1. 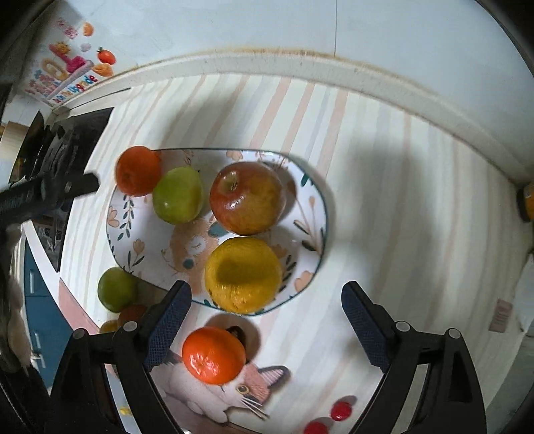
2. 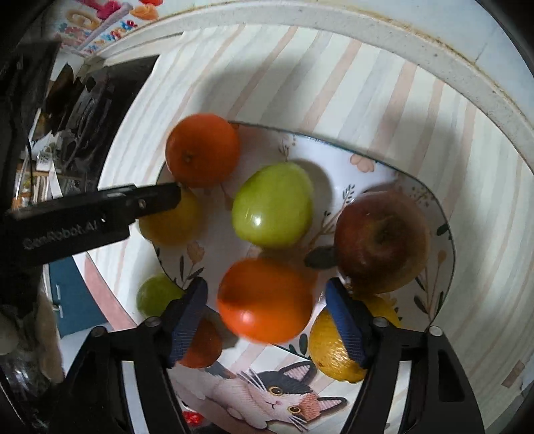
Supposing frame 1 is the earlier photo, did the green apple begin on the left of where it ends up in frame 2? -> Yes
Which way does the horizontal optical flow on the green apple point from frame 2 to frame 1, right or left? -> Left
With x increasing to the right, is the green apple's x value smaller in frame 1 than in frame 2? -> Yes
